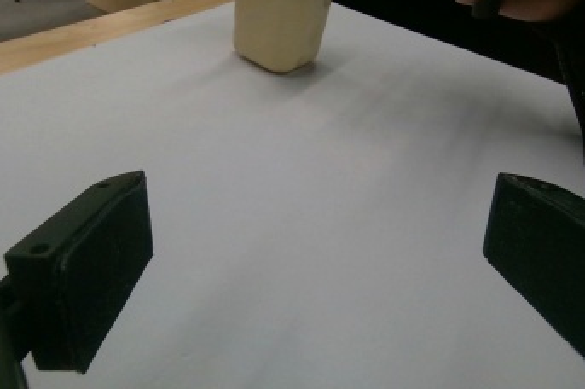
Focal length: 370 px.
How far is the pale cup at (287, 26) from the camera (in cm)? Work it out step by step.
Real size: about 9.9 cm
Opposite edges: (234, 26), (324, 26)
Size in pixels = 324 - 234 = 90 px
Depth = focal length * real size / size in pixels = 370 * 9.9 / 90 = 40.7 cm
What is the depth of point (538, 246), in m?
0.080
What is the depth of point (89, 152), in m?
0.281
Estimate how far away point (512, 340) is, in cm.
22.2
